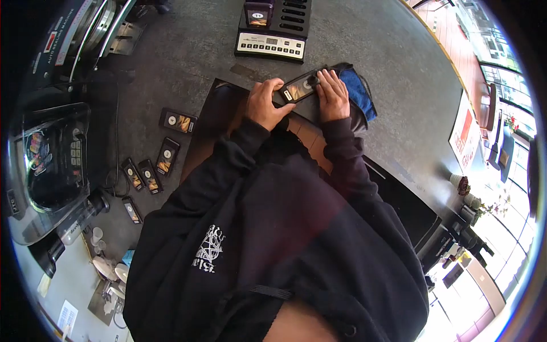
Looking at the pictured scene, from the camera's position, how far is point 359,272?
15.8 cm

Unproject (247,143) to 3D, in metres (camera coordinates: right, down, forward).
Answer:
(-0.051, -0.067, 0.333)

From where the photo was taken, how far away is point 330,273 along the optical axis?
0.161 metres

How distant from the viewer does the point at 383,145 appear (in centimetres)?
41.2

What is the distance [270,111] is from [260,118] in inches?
0.93

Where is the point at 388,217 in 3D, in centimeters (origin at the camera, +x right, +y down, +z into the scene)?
(20.3, 7.0, 25.4)

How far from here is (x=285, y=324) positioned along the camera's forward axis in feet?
0.397

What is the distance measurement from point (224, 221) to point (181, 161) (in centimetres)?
23.8

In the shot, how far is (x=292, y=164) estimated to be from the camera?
311mm

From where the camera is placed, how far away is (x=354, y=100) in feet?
1.134

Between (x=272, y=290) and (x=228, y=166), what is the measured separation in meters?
0.248

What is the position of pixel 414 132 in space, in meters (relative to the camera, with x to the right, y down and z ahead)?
(0.433, -0.141, 0.396)

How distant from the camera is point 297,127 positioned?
1175 millimetres

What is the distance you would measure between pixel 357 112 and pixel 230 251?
14.74 inches

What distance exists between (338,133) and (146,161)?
468 millimetres

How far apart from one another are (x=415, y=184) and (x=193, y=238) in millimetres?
679

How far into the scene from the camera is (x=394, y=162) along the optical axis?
1.427ft

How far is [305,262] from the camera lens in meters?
0.171
